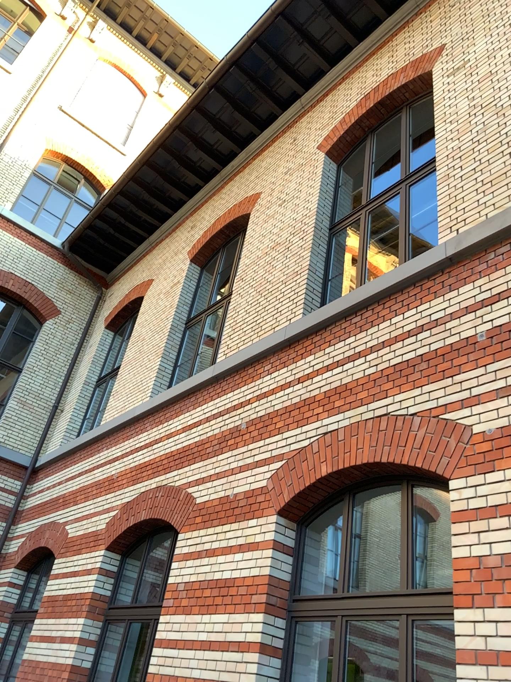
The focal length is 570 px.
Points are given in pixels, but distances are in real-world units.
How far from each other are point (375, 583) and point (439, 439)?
1.21 meters

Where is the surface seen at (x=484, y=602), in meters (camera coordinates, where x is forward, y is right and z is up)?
(3.13, 1.27, -1.48)

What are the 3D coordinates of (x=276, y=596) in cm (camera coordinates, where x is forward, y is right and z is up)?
(452, 18, -210)

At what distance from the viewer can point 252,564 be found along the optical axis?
4828 mm

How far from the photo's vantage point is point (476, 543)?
335 centimetres

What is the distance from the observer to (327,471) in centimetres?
466

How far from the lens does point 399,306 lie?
4.93 m

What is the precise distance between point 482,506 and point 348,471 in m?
1.30

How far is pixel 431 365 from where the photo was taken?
4363 millimetres

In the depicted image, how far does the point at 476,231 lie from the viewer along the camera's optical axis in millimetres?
4473

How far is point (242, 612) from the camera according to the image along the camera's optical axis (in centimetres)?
481

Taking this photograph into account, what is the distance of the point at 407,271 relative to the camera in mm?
4945

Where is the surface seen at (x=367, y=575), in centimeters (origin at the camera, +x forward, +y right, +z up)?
(430, 86, -184)

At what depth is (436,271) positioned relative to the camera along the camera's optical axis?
4828 millimetres

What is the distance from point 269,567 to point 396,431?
1.55 metres
